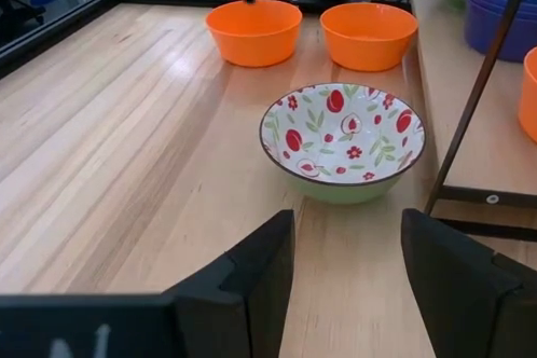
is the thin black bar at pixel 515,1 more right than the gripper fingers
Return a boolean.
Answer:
true
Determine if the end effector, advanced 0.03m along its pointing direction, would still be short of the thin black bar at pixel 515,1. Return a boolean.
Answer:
true
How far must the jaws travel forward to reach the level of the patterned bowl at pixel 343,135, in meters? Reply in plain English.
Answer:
Around 0.203m forward.
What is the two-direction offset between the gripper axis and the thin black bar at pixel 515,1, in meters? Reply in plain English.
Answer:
Go 0.073m right and 0.072m up.
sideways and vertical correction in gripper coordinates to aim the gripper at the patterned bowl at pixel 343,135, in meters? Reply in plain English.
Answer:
You'd move 0.011m right and 0.023m down.
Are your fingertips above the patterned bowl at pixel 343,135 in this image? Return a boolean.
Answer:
False.
